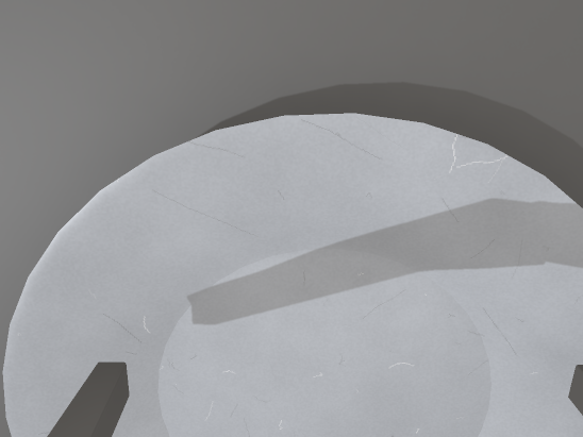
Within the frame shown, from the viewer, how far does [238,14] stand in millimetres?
117

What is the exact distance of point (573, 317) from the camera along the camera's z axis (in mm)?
130

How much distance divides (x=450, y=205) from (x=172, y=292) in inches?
2.98

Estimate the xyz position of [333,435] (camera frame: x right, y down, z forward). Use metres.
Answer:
(0.013, 0.067, 0.156)

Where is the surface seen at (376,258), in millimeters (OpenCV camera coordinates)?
(23, 11, 135)

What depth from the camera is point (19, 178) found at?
0.436ft

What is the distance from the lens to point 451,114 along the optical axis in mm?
125

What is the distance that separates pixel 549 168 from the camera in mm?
129

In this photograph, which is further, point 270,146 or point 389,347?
point 389,347

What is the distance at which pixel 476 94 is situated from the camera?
12.3cm

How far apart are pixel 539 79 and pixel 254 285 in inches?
3.52

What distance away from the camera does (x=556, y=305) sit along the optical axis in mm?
129

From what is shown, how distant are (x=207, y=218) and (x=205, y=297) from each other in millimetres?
28

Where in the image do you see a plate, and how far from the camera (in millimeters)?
(327, 303), 140 millimeters

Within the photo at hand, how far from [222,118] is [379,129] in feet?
0.13

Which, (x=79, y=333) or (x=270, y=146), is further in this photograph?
(x=79, y=333)

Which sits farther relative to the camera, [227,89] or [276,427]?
[276,427]

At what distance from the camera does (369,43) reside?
11.9 centimetres
